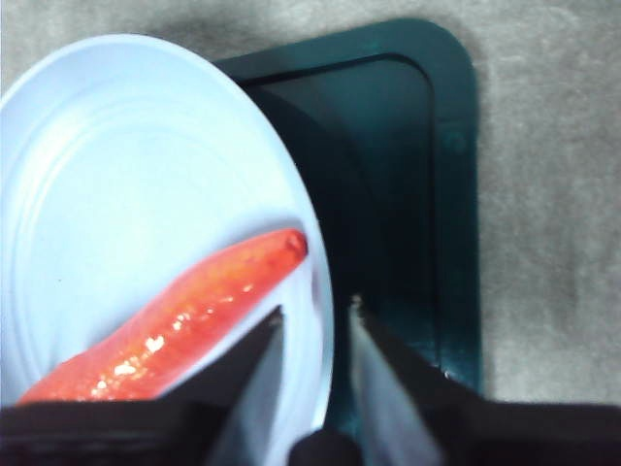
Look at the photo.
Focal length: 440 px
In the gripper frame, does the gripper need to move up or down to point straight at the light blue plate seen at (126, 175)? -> up
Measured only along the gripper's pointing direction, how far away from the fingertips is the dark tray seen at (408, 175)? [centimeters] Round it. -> 3
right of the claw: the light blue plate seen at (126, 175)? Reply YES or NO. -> NO
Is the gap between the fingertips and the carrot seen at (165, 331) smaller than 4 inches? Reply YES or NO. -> YES
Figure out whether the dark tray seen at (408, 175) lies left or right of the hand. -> right
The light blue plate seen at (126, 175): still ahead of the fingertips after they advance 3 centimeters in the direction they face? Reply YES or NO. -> YES
